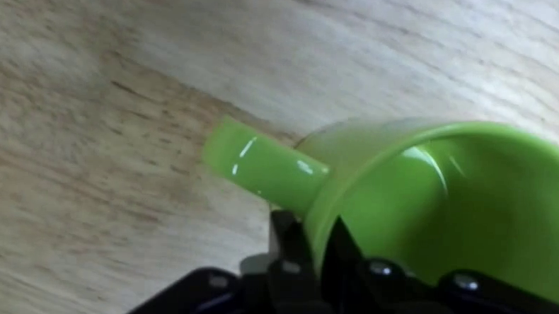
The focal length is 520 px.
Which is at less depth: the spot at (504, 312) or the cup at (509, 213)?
The spot at (504, 312)
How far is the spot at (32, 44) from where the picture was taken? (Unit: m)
About 0.21 m
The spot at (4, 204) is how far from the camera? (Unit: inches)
About 9 in
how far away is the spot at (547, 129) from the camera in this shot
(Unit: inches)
About 10 in
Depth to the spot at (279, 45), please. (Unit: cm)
About 23 cm
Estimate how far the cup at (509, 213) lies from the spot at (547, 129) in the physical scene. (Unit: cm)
About 7 cm
